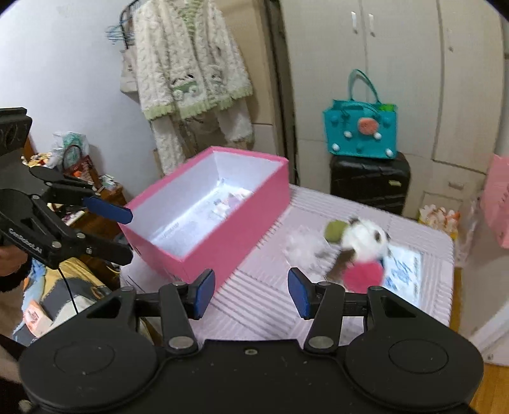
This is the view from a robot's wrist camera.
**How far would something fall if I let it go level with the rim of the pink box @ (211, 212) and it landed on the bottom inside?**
4.0 inches

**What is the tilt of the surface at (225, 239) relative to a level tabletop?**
89°

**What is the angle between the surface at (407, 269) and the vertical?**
82°

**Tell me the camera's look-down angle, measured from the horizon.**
36°

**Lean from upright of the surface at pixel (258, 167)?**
4°

